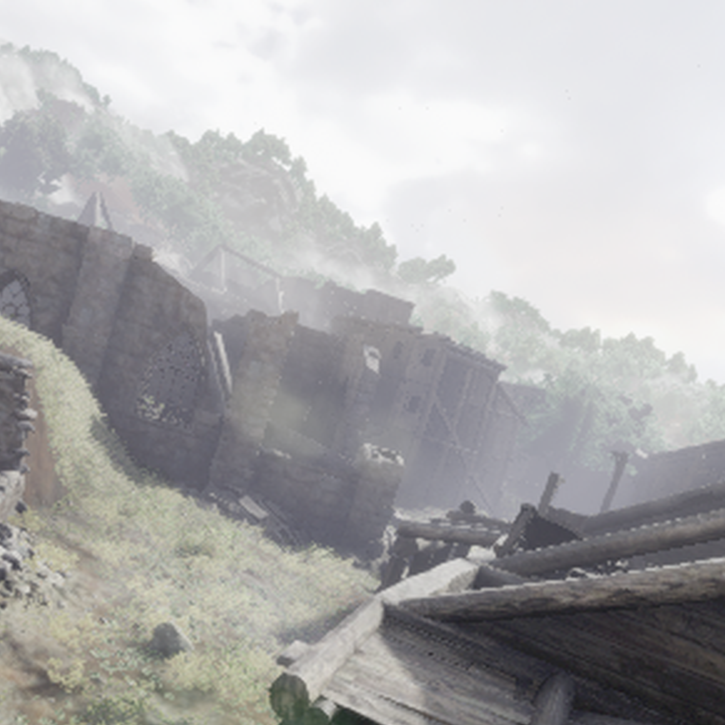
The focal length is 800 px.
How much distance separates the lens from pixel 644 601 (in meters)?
8.16

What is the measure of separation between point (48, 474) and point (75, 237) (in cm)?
970

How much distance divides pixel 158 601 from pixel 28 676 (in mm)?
3943

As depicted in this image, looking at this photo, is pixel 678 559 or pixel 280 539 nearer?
pixel 678 559

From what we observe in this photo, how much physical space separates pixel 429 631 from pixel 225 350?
119 ft

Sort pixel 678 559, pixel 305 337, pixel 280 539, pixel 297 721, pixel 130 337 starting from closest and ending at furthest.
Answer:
1. pixel 297 721
2. pixel 678 559
3. pixel 280 539
4. pixel 130 337
5. pixel 305 337

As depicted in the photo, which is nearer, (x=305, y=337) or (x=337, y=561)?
(x=337, y=561)

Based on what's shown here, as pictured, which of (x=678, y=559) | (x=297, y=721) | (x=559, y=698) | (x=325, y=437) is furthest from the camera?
(x=325, y=437)

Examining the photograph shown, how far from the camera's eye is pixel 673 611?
818cm

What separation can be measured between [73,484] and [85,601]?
4.98 metres

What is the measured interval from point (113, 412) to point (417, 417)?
2572 centimetres

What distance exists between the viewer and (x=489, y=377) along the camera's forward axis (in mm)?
53210

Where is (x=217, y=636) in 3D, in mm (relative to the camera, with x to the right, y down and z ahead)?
(-2737, 5216, 14305)

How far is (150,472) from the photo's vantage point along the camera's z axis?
24.1m

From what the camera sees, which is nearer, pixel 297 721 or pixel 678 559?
pixel 297 721

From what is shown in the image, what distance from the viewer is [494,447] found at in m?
54.3

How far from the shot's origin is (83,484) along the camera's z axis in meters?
18.2

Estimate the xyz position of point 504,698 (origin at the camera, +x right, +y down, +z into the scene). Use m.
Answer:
(1.43, 3.39, 7.72)

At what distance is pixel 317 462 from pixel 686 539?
771 inches

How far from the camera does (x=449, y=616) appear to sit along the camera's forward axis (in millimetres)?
8860

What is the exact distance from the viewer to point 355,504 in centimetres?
2556

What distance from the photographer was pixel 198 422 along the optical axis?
24.9 m

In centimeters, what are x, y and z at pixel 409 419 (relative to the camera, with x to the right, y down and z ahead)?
(265, 363, 4744)
